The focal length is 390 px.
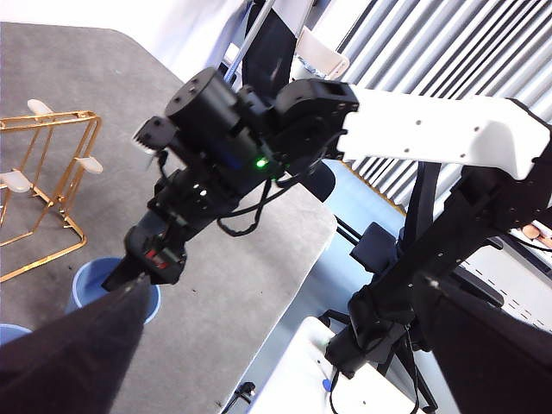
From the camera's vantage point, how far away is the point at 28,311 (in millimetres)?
427

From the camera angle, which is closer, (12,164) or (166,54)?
(12,164)

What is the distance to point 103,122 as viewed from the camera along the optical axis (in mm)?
740

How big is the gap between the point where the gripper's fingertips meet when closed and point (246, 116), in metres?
0.227

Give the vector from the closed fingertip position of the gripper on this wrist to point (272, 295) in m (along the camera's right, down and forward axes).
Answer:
(-0.017, 0.121, 0.526)

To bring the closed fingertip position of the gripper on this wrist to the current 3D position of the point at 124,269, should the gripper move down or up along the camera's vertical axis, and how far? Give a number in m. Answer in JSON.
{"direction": "down", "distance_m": 0.035}

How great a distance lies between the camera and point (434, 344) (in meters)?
0.119

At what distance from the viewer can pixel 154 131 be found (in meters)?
0.326

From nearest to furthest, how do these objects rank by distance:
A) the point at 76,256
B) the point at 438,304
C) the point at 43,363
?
the point at 43,363
the point at 438,304
the point at 76,256

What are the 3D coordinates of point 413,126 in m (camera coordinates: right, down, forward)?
(0.121, -0.075, 0.362)

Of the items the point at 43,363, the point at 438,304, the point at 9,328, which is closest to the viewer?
the point at 43,363

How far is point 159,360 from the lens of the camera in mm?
470

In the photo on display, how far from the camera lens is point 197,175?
35.1cm

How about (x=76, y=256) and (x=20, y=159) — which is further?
(x=20, y=159)

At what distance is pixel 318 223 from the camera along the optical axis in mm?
925

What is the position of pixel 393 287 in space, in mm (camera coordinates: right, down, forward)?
(154, 110, 541)

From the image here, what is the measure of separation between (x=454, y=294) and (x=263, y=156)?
0.253 metres

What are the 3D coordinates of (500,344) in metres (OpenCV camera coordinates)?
(0.049, 0.031, 0.089)

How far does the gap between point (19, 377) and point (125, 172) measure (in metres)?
0.650

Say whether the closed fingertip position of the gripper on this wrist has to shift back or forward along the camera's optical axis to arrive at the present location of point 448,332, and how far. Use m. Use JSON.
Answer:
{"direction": "back", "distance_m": 0.022}

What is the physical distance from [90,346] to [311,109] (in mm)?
268

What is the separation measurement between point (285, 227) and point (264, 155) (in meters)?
0.496

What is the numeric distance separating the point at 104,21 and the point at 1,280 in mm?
794

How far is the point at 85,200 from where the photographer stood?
58.7cm

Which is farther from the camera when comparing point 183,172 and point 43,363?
point 183,172

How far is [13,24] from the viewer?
31.03 inches

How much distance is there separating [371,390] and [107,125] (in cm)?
65.7
